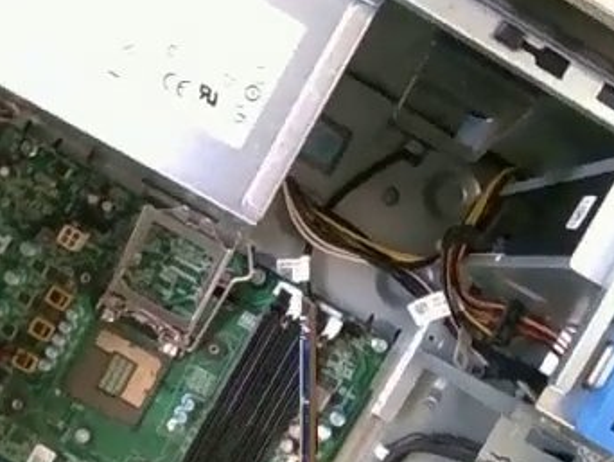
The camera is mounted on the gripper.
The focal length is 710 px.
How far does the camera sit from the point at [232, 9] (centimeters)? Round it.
Approximately 22 centimeters
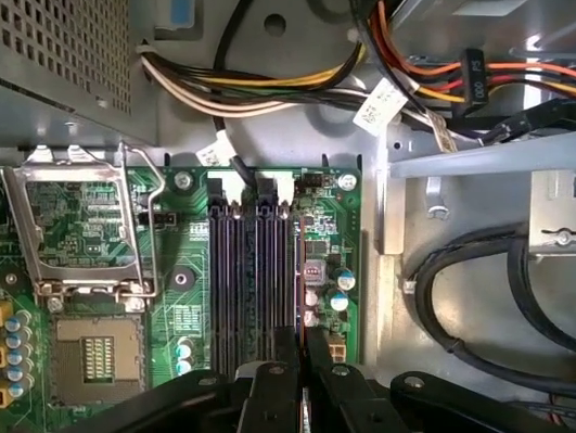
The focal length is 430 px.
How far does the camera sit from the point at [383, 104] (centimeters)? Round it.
Approximately 17 centimeters
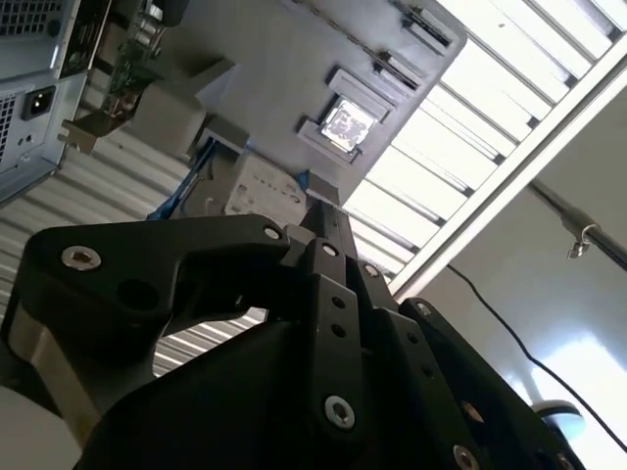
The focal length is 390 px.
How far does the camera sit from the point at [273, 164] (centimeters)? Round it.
Approximately 34 centimeters
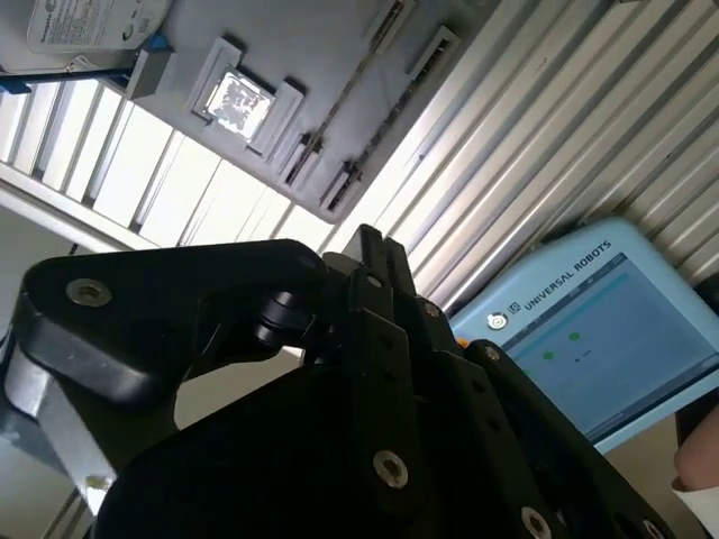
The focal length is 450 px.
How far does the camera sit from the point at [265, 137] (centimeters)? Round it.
Approximately 31 centimeters
